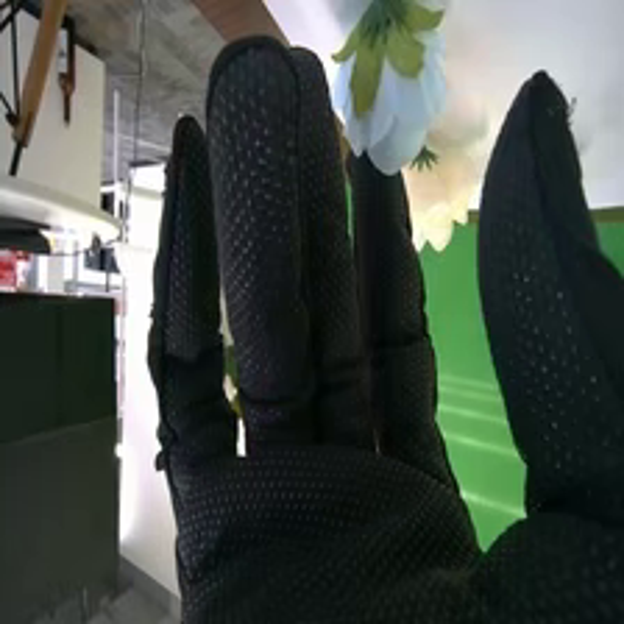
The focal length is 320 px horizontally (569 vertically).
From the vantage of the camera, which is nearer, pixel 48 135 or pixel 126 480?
pixel 48 135

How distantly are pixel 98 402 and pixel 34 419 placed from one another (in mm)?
108

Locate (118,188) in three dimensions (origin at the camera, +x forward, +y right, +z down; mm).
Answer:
(2258, -1422, -497)

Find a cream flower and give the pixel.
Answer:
[441,210]

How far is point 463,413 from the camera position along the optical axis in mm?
1072

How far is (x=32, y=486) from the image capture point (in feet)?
1.977

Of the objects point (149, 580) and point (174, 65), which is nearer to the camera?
point (174, 65)

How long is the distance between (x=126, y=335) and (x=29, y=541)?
2.849 metres

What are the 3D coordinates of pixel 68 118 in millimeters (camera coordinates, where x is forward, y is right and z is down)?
(1742, -1380, -603)

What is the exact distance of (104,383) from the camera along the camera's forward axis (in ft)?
2.297

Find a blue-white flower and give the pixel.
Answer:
(402,104)

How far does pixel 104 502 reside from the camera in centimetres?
70.6

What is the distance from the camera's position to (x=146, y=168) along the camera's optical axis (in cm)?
308.3

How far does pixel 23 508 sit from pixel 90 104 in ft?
5.631

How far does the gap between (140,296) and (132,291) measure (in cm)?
12.1

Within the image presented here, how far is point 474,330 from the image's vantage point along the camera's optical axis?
3.527 ft

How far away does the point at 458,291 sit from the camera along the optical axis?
110.2 cm

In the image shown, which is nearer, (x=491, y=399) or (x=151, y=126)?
(x=491, y=399)

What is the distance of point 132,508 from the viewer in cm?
304.9
